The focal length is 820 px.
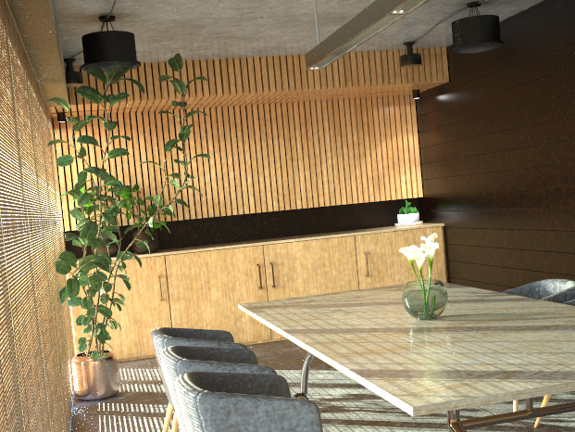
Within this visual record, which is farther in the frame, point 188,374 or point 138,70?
point 138,70

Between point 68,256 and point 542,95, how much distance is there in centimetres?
489

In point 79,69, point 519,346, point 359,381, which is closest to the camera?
point 359,381

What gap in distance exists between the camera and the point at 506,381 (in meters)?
3.46

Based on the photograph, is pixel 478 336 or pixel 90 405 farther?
pixel 90 405

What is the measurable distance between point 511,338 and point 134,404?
4.34m

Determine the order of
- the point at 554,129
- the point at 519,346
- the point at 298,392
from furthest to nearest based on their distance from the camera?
the point at 554,129, the point at 298,392, the point at 519,346

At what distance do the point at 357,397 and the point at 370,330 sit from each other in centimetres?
228

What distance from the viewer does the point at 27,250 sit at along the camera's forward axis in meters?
4.48

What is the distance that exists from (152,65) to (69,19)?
8.01 ft

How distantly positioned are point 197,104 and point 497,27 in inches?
157

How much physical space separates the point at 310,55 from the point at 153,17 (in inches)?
58.2

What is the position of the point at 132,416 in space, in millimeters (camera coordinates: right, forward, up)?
(-1365, 7192, -1770)

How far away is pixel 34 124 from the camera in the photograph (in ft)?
21.4

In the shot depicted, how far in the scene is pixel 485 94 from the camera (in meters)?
9.48

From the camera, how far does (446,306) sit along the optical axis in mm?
5764

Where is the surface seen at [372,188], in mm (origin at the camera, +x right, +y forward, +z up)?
(1173, 11331, 374)

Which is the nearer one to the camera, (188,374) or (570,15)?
(188,374)

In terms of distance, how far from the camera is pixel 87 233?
7281 millimetres

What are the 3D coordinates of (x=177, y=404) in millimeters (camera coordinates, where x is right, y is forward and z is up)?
(-644, 4762, -1101)

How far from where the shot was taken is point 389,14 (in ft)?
17.2

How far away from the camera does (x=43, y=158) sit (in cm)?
736

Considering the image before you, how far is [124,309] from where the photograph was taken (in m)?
9.95
